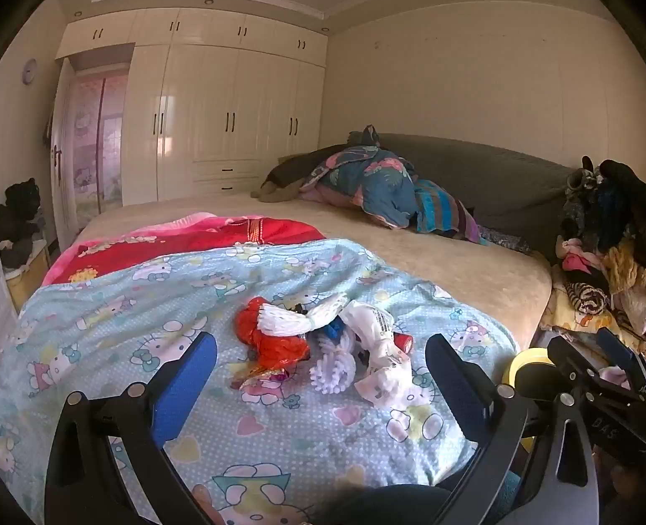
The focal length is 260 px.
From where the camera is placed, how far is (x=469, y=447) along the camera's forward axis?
0.227 meters

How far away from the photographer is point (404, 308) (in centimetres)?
48.4

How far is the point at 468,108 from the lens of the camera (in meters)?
1.537

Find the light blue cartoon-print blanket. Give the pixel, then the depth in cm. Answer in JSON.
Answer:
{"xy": [128, 291], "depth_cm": 41.1}

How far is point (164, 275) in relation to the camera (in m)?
0.494

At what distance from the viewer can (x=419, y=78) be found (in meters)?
1.802

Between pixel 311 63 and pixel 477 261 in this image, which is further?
pixel 311 63

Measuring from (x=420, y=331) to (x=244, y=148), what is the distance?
278.2cm

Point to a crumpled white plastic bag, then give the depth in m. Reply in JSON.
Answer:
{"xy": [380, 341], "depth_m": 0.305}

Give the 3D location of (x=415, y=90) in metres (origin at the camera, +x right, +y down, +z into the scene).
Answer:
(0.860, -1.598, 1.872)

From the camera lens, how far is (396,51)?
1.882 meters

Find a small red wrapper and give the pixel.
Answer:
(404, 341)

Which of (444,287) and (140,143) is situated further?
(140,143)

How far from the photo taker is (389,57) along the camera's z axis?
1965mm

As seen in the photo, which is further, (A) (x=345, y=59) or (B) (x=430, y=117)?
(A) (x=345, y=59)

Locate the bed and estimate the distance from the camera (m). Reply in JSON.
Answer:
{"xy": [470, 258], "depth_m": 0.909}

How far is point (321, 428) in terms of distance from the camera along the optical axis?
23.2cm

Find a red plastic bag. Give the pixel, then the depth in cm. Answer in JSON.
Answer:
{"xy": [274, 341], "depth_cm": 30.7}

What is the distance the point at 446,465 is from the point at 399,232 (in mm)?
1065

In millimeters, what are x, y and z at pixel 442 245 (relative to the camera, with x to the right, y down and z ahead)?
(520, -74, 1028)

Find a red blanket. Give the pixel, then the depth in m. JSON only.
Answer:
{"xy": [190, 244], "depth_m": 0.678}

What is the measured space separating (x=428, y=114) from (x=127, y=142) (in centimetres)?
284.7

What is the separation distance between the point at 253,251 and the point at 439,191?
3.481 feet
